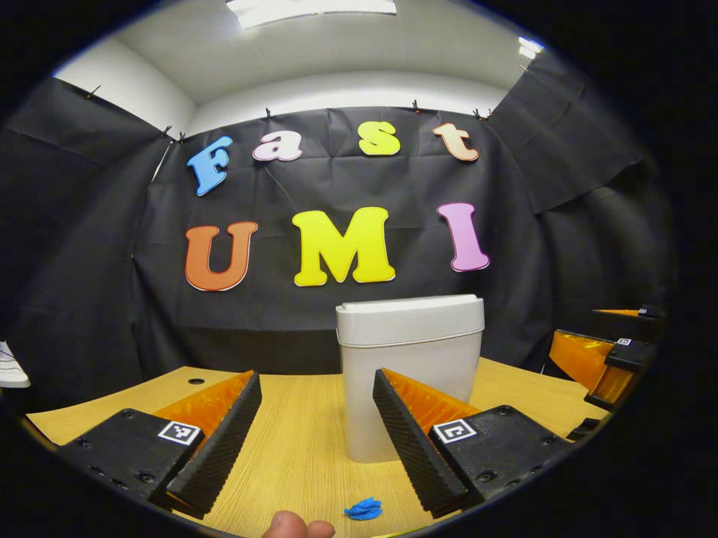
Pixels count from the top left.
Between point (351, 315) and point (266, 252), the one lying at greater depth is point (266, 252).
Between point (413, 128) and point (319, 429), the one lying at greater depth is point (413, 128).
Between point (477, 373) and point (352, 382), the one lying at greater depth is point (477, 373).
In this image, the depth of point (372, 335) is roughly 9.9 inches.
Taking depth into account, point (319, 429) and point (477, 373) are 18.8 inches apart.
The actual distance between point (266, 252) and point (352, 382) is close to 24.6 inches.
